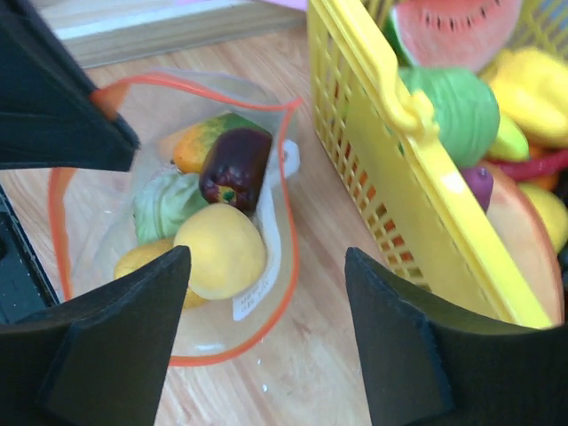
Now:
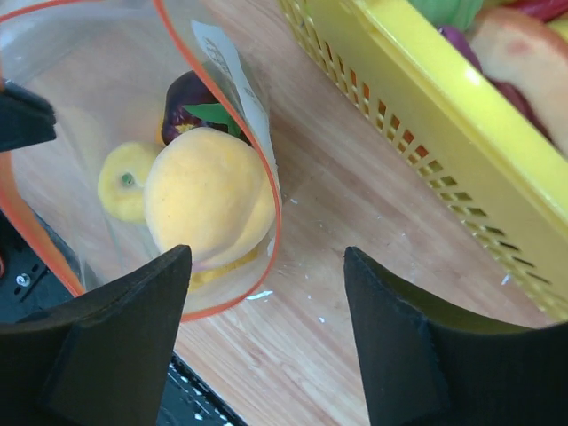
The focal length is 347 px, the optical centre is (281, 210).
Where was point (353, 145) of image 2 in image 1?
[338, 232]
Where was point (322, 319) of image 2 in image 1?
[265, 387]
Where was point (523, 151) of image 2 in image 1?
[506, 292]
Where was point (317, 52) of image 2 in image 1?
[333, 146]
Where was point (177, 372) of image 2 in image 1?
hidden
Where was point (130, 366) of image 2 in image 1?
on the gripper
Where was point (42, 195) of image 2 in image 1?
[19, 182]
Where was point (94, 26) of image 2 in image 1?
[138, 51]
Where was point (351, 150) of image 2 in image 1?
[335, 235]
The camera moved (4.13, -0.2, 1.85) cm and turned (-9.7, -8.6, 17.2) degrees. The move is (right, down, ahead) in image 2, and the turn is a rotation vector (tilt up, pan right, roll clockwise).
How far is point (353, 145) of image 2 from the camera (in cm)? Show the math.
In image 1: (338, 232)
Lens distortion: small
Corrected for the turn = (338, 232) rotated by (9.7, 8.6, -17.2) degrees = (388, 147)
Parallax in x = 388 - 353 = 35 px
Pixels from centre = 388 - 281 = 107 px
Depth = (focal length * move right - pixels from centre * move ahead) / parallax = (347 * 4.13 - 107 * 1.85) / 35 = (1433.11 - 197.95) / 35 = 1235.16 / 35 = 35.3 cm
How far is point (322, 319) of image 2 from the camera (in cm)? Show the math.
In image 1: (265, 387)
Lens distortion: small
Corrected for the turn = (265, 387) rotated by (9.7, 8.6, -17.2) degrees = (358, 310)
Parallax in x = 358 - 322 = 36 px
Pixels from centre = 358 - 281 = 77 px
Depth = (focal length * move right - pixels from centre * move ahead) / parallax = (347 * 4.13 - 77 * 1.85) / 36 = (1433.11 - 142.45) / 36 = 1290.66 / 36 = 35.9 cm
